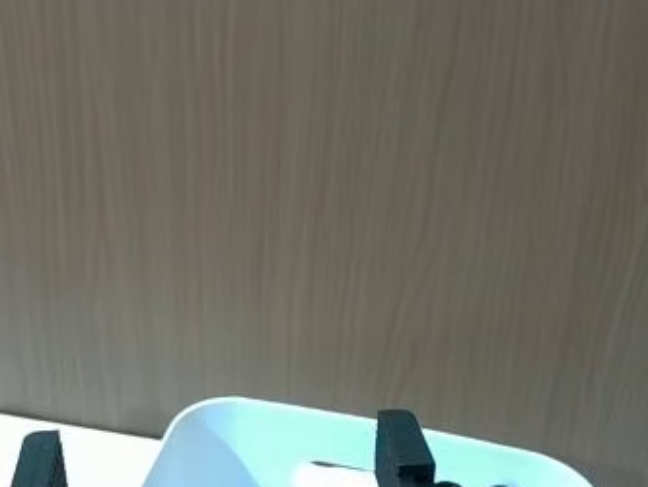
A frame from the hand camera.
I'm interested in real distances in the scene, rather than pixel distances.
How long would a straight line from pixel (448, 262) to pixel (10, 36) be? 0.276 meters
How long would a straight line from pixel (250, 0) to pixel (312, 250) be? 0.146 meters
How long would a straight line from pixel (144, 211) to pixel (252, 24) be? 0.130 meters
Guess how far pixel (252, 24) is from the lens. 0.391 meters
